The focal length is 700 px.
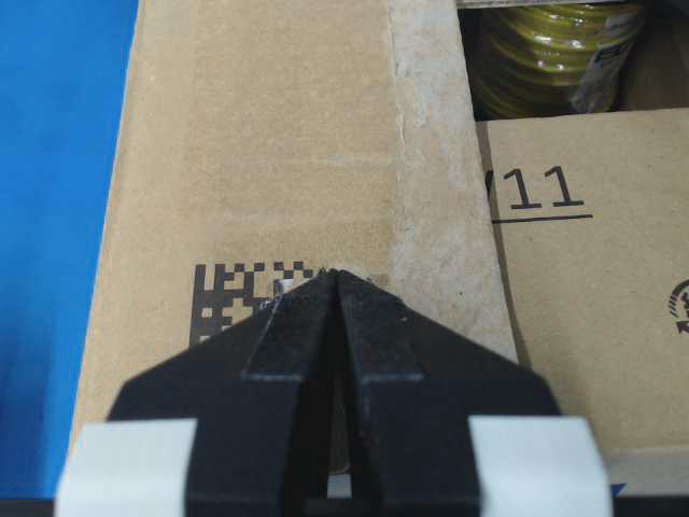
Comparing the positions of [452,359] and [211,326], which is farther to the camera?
[211,326]

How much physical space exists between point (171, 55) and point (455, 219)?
0.097 m

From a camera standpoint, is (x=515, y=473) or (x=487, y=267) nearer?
(x=515, y=473)

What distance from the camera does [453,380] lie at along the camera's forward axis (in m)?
0.096

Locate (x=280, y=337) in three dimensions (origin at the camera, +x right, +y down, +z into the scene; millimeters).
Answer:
(-10, 11, 114)

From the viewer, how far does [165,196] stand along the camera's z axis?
0.179 m

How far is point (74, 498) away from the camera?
77 millimetres

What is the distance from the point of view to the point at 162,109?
0.634 feet

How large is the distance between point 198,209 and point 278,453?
0.107 m

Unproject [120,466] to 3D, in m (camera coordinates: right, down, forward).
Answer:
(-0.025, 0.022, 0.078)

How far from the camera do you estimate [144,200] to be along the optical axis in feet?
0.588

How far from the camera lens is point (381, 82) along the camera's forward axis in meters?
0.192

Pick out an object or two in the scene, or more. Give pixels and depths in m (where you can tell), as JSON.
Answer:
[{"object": "yellow roll", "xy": [549, 55]}, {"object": "code", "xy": [238, 289], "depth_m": 0.164}]

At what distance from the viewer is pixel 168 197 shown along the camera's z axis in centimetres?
17.9

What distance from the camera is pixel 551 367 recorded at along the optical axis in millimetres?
169

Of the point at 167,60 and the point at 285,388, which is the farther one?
the point at 167,60

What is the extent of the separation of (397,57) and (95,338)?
0.361 feet

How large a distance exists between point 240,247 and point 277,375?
7.5cm
